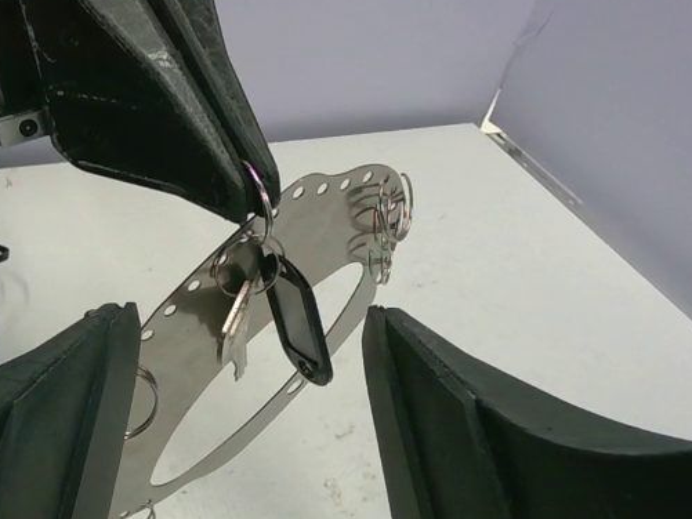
Operator: i need the depth for the point at (207, 403)
Answer in a sentence.
Robot: The range from the camera to the point at (207, 403) is 48.6 centimetres.
Operator: Which sits closer to the camera, the point at (691, 89) or the point at (463, 153), in this frame? Answer in a sentence.
Robot: Of the point at (691, 89) and the point at (463, 153), the lower depth value goes to the point at (691, 89).
Operator: The point at (100, 118) vs the point at (439, 320), which is nearer the lens? Answer in a sentence.
Robot: Of the point at (100, 118) and the point at (439, 320), the lower depth value goes to the point at (100, 118).
Operator: Give me the range from the camera to the point at (31, 388). Answer in a sentence.
Robot: In camera coordinates, the point at (31, 388) has a depth of 8.4 centimetres.
Operator: What's the distance to the point at (247, 130) from the camera position? Answer in a sentence.
Robot: The depth of the point at (247, 130) is 15.1 centimetres.
